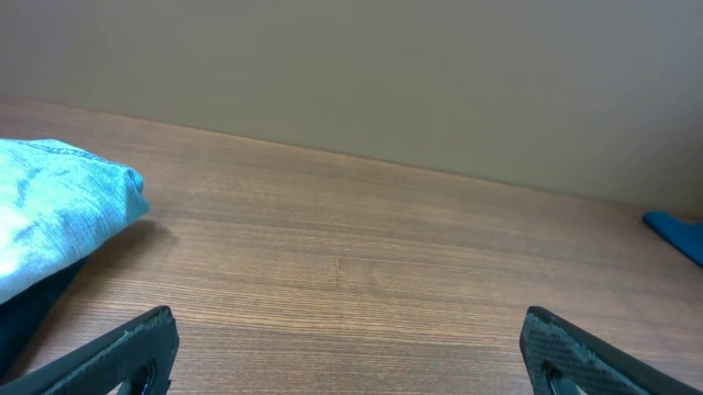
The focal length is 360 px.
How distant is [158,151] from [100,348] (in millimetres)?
475

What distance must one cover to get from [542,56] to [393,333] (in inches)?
19.70

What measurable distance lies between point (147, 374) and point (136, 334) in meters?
0.013

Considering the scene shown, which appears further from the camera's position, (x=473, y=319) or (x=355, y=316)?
(x=473, y=319)

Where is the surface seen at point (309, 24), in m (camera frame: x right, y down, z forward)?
(-0.062, -0.248, 0.506)

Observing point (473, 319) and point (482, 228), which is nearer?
point (473, 319)

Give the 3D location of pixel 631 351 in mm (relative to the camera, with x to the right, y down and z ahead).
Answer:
(290, 160, 368)

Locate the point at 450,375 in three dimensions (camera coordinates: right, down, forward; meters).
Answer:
(0.080, 0.145, 0.290)

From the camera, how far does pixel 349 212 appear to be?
1.539ft

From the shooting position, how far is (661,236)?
0.651 metres

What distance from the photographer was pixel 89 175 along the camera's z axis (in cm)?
29.1

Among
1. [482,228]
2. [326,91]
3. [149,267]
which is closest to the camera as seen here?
[149,267]

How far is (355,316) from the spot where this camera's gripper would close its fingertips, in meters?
0.237

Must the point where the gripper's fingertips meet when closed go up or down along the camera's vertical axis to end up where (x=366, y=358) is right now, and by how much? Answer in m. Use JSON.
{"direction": "down", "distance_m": 0.095}

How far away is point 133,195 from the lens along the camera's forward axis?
1.021 feet

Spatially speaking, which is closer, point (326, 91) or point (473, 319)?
point (473, 319)

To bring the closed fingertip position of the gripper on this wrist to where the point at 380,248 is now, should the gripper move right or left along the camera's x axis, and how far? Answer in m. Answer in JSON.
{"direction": "right", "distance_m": 0.033}

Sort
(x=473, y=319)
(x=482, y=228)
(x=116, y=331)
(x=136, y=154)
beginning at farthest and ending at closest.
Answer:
1. (x=482, y=228)
2. (x=136, y=154)
3. (x=473, y=319)
4. (x=116, y=331)

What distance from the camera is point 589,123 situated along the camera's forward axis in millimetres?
636

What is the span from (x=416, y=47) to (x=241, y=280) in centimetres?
41.9

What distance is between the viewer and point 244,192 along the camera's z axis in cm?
44.8

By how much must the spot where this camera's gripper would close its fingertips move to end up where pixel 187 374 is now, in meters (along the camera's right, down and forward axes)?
(-0.112, 0.087, 0.146)

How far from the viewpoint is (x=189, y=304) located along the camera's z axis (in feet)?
0.949

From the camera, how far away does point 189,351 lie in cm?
25.5

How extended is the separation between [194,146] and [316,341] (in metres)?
0.365

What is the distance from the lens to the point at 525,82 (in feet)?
1.913

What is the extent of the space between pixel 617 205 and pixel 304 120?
0.668m
